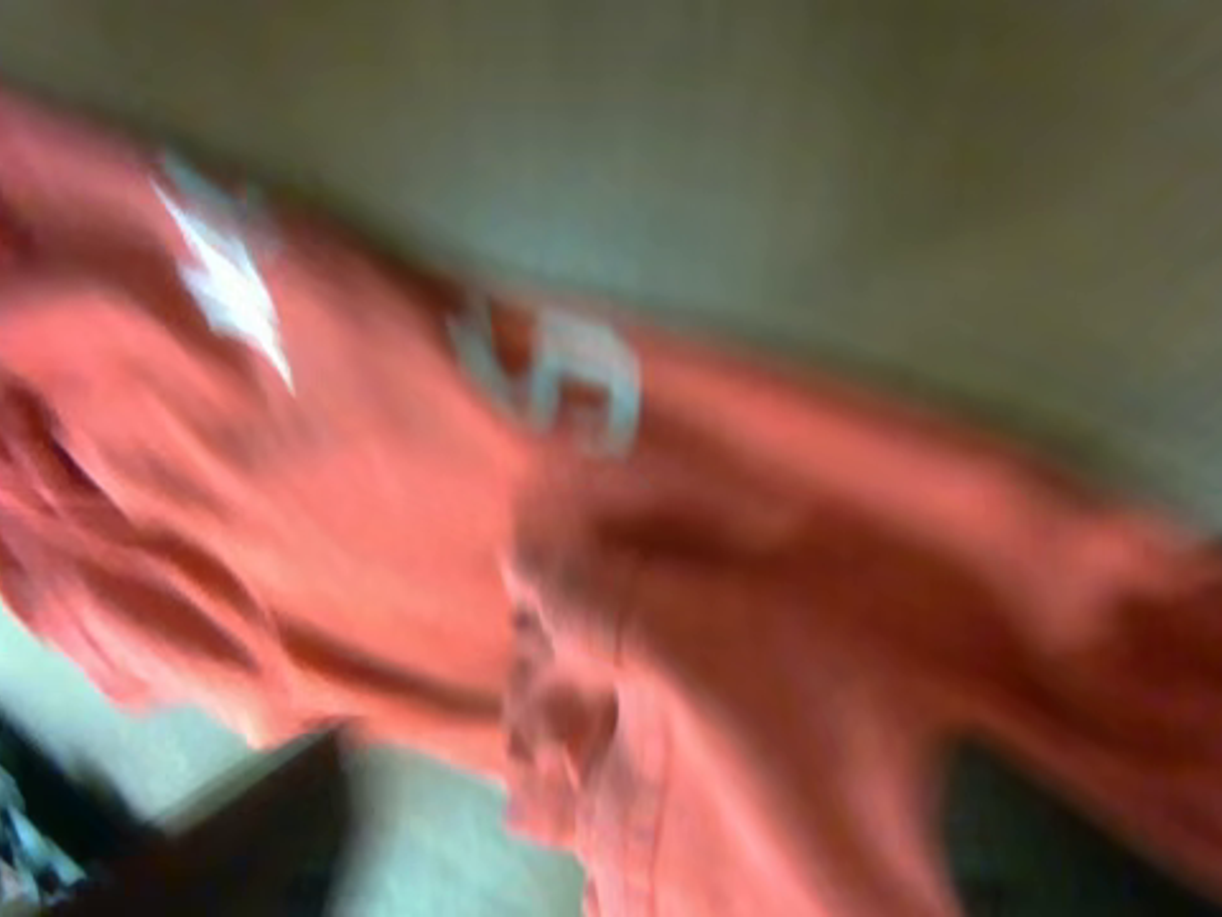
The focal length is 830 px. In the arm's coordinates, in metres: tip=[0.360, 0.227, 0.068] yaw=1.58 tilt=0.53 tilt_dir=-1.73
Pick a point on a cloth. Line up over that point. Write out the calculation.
Cloth: at (288, 459)
Spot straight below the gripper: (835, 538)
Gap right in the picture: about -0.133 m
Gap up in the picture: about -0.005 m (measured in the arm's xy plane; from this camera angle, the point appears above the landing spot)
Picture right, in the arm's axes = (cos(yaw), sin(yaw)) = (cos(1.58), sin(1.58)) = (-0.009, 1.000)
Picture up, in the arm's axes = (-sin(yaw), cos(yaw)) = (-1.000, -0.009)
Move = gap right * picture right + gap up * picture up = -0.133 * (-0.009, 1.000) + (-0.005) * (-1.000, -0.009) = (0.006, -0.133) m
New position = tip + move = (0.360, 0.227) + (0.006, -0.133) = (0.366, 0.094) m
Distance to move = sqrt(0.006^2 + (-0.133)^2) = 0.133 m
Lined up to begin with (within 0.02 m)? 0.133 >= 0.02, so no
